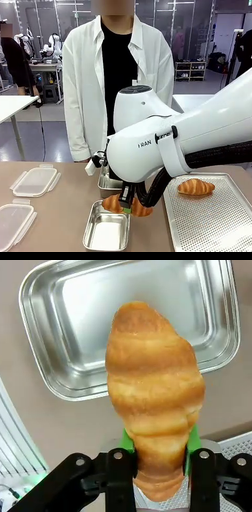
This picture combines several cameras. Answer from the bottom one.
Determine whether the bread at pixel [153, 388] is wider than 2 centimetres. Return a boolean.
Answer: true
distance from camera to the bread at pixel [153, 388] (cm)? Use a full sentence.
Answer: The camera is separated from the bread at pixel [153, 388] by 10.4 centimetres.
